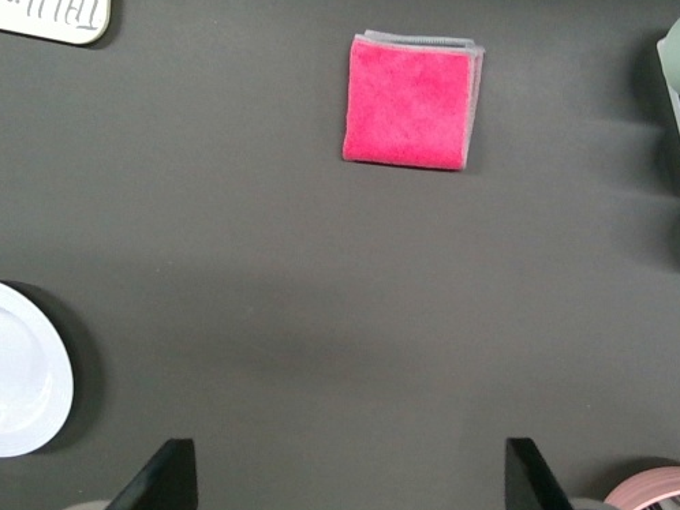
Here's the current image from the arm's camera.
Which half of a mirrored copy of this photo contains the plate located at (3,364), right or left?

right

Turn this picture through a full turn: is the plate located at (3,364) then on the right or left of it?

left

